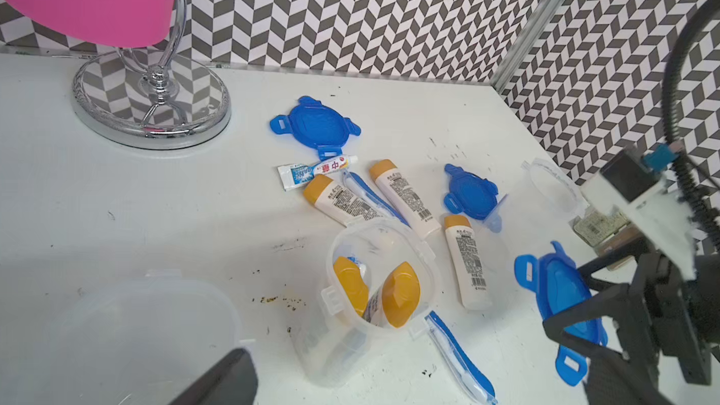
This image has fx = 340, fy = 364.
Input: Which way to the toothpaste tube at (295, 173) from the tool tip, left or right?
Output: left
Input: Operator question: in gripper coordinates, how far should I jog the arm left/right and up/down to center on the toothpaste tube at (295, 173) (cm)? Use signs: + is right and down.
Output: (-13.4, 11.0)
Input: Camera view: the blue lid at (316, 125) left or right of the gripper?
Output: left
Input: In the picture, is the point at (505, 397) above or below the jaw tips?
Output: below
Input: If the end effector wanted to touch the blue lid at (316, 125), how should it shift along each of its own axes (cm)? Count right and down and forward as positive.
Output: (-12.7, 8.4, 39.6)
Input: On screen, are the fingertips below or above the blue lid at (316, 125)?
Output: below
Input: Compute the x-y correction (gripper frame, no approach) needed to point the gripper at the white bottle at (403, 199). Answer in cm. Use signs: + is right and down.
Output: (-0.2, 15.5)
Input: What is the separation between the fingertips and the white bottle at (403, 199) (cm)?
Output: 35.8
